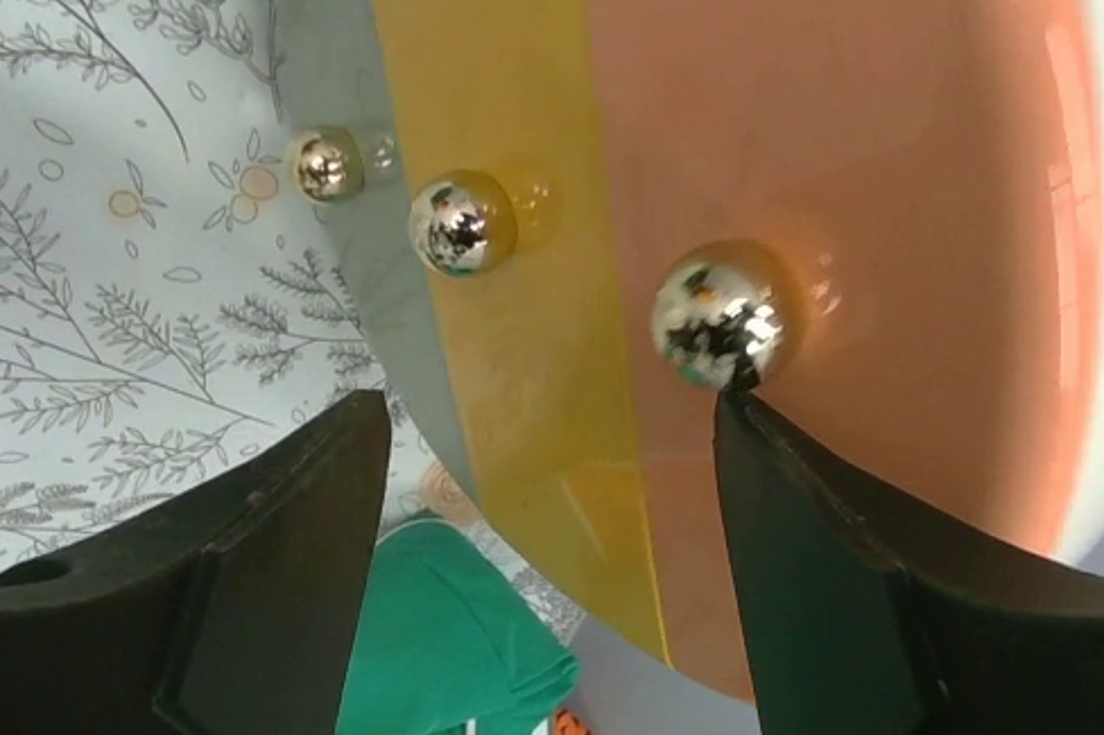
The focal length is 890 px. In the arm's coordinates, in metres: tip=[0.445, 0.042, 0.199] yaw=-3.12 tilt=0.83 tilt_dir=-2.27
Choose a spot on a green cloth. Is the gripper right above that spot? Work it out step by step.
Green cloth: pixel (458, 679)
Spot straight below the gripper: (226, 224)
Offset right in the image ~ 0.046 m
Offset up in the image ~ -0.159 m
Image right, in the arm's axes = (cos(yaw), sin(yaw)) = (cos(-3.12), sin(-3.12)) = (-1.000, -0.022)
Image up, in the arm's axes = (-sin(yaw), cos(yaw)) = (0.022, -1.000)
Move = offset right * image right + offset up * image up = 0.046 * (-1.000, -0.022) + (-0.159) * (0.022, -1.000) = (-0.049, 0.158) m
Goal = tip + move = (0.445, 0.042) + (-0.049, 0.158) = (0.396, 0.200) m
Distance to move = sqrt((-0.049)**2 + 0.158**2) = 0.165 m
Lined up (within 0.02 m)? 0.165 >= 0.02, so no
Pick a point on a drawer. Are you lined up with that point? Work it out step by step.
Drawer: pixel (725, 5)
Spot straight below the gripper: (226, 224)
Offset right in the image ~ 0.014 m
Offset up in the image ~ 0.064 m
Image right, in the arm's axes = (cos(yaw), sin(yaw)) = (cos(-3.12), sin(-3.12)) = (-1.000, -0.022)
Image up, in the arm's axes = (-sin(yaw), cos(yaw)) = (0.022, -1.000)
Move = offset right * image right + offset up * image up = 0.014 * (-1.000, -0.022) + 0.064 * (0.022, -1.000) = (-0.013, -0.064) m
Goal = tip + move = (0.445, 0.042) + (-0.013, -0.064) = (0.432, -0.022) m
Distance to move = sqrt((-0.013)**2 + (-0.064)**2) = 0.065 m
Lined up (within 0.02 m)? 0.065 >= 0.02, so no
